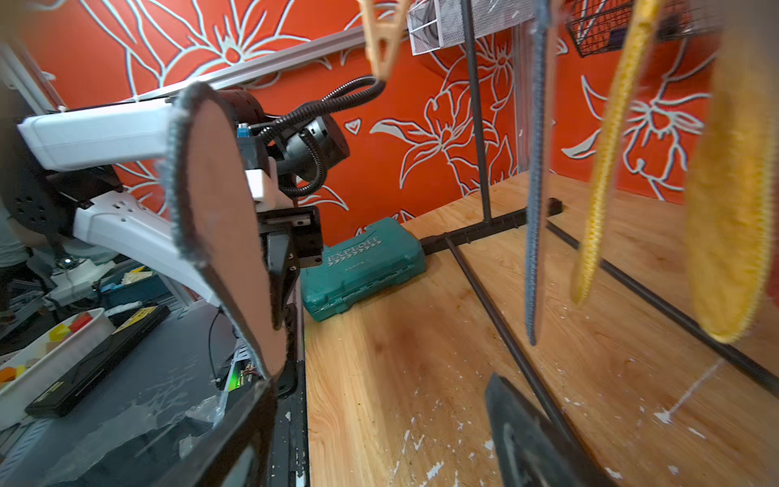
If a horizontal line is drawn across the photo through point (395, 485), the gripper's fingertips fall above it.
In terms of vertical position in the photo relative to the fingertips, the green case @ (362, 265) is further up.
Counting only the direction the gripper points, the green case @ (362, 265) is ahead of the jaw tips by 38.1 cm.
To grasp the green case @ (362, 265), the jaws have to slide left.
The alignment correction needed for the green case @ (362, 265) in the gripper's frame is 4.0 cm left and 18.9 cm down.
